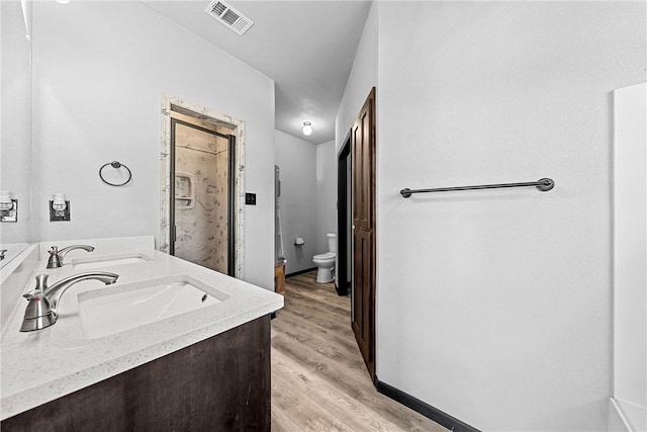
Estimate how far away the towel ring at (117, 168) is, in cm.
159.2
